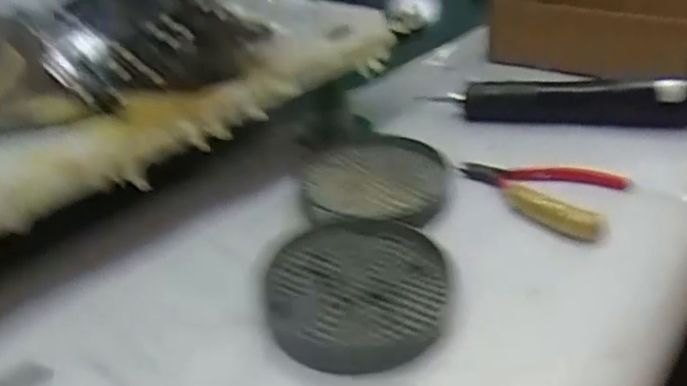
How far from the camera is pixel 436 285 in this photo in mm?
362

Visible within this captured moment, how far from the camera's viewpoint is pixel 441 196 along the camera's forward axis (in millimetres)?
446

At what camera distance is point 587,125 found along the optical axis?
0.543 metres

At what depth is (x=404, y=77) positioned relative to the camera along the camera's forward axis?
62.9cm

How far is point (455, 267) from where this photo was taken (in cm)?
37.6

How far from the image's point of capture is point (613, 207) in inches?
17.32

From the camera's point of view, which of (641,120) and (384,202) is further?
(641,120)

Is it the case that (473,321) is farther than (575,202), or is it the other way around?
(575,202)

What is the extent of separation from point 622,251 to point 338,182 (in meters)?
0.195

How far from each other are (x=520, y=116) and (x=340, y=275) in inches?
10.60

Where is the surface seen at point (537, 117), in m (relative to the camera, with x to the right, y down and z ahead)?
(0.174, -0.068, 0.550)

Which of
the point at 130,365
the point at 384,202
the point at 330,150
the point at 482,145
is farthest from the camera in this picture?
the point at 482,145

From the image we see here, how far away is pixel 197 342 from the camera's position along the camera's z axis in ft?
1.127

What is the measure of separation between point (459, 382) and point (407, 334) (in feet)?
0.121

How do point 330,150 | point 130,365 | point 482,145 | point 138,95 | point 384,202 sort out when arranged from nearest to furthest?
point 130,365 → point 138,95 → point 384,202 → point 330,150 → point 482,145

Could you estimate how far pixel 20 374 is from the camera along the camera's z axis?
32.2 centimetres

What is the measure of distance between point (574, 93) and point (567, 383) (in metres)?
0.305

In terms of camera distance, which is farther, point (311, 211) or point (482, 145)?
point (482, 145)

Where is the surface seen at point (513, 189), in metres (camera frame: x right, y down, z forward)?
(0.124, -0.002, 0.448)

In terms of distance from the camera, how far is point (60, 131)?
0.365 metres

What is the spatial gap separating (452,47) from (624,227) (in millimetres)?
411

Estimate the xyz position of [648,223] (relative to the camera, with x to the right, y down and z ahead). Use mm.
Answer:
(202, 20, 408)

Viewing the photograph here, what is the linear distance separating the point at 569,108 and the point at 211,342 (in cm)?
37.2
